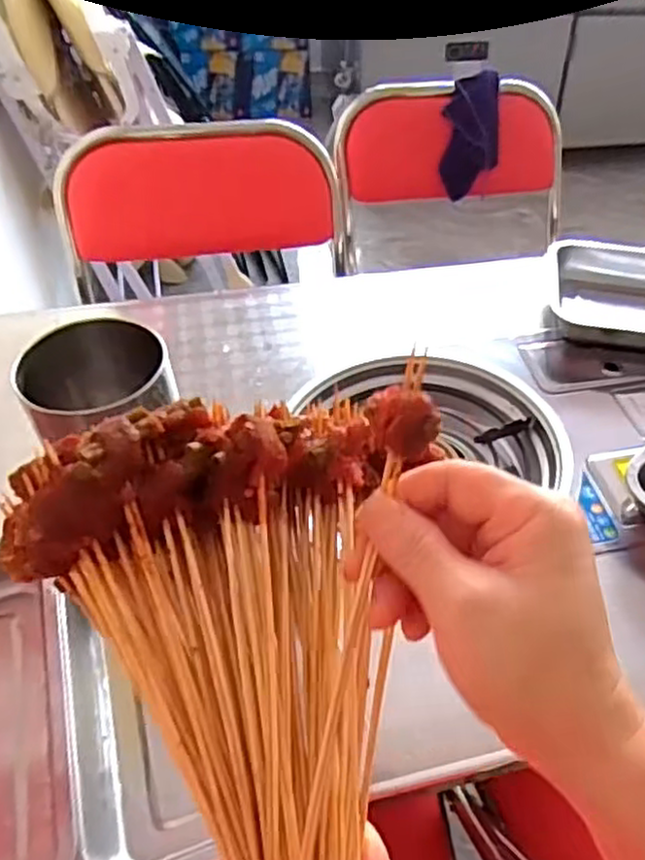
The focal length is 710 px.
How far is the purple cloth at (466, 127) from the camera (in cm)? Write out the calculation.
Endpoints: (473, 73), (466, 195)
Physical size: about 21.7 cm
Size in the image = sqrt((473 - 466)^2 + (195 - 73)^2) = 122 px
Depth = focal length * physical size / size in the image = 710 * 21.7 / 122 = 126.3 cm
